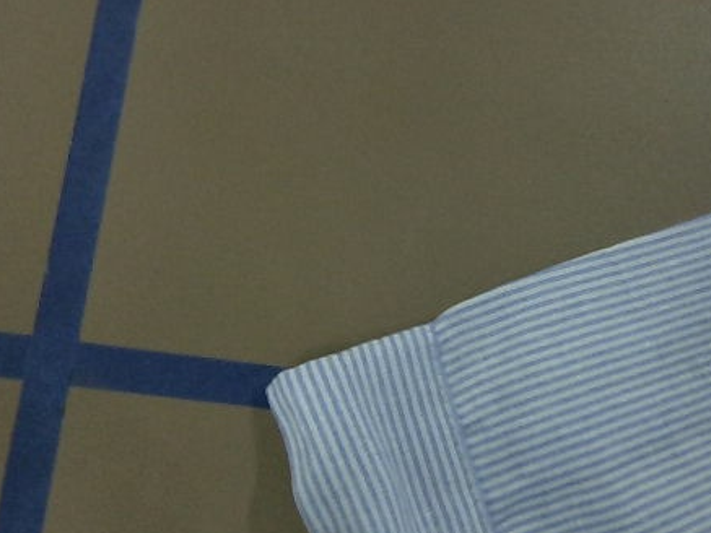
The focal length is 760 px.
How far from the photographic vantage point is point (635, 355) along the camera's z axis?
7.24 inches

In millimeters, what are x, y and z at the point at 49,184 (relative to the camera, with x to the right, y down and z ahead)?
(-71, -19, 179)

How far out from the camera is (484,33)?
0.198 meters

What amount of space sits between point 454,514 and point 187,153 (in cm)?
10.5

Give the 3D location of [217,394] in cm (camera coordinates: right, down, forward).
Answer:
(-3.2, 2.9, 17.6)

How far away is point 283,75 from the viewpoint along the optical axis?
0.623 ft

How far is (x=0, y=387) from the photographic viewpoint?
6.74 inches

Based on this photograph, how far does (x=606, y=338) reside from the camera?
0.184 meters

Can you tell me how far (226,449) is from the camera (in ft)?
0.572

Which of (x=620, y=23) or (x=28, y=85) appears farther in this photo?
(x=620, y=23)

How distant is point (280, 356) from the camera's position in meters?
0.179

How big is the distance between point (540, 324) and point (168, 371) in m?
0.089

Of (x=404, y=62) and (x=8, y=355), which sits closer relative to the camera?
(x=8, y=355)

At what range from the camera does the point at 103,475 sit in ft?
0.559

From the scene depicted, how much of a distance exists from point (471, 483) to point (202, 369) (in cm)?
6.7

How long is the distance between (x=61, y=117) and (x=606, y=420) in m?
0.148

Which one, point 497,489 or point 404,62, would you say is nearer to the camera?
point 497,489

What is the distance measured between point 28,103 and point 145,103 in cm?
2.6

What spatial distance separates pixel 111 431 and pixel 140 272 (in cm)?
3.7

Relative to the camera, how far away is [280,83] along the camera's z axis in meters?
0.190

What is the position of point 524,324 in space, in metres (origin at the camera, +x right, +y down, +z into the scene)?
(0.041, 0.014, 0.182)
